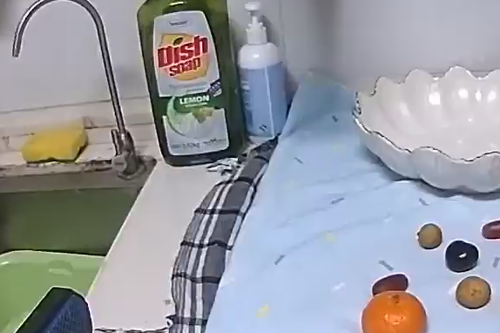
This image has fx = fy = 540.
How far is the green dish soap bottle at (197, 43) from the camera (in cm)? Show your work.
Actual span ≈ 10.9 cm
Edges: (142, 52), (231, 38)
Apparent span = sqrt((231 - 142)^2 + (52 - 38)^2) = 90 px
Depth = focal length * actual span / apparent span = 540 * 10.9 / 90 = 65.4 cm
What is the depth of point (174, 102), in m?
0.64
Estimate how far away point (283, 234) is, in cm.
50.4
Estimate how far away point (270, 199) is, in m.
0.56
